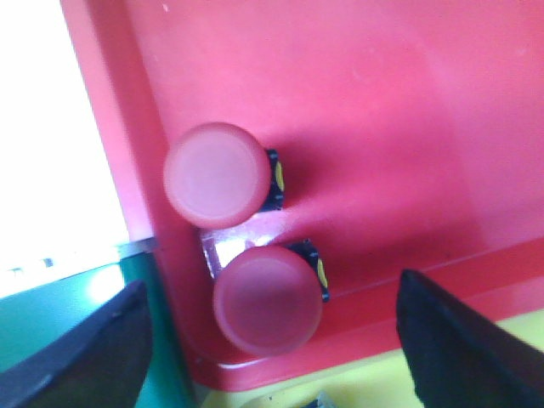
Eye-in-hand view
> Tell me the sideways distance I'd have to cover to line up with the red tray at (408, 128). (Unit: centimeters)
right by 7 centimeters
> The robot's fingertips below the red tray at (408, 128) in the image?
yes
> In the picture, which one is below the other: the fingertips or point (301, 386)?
point (301, 386)
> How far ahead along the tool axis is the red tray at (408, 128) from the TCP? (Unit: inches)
4 inches
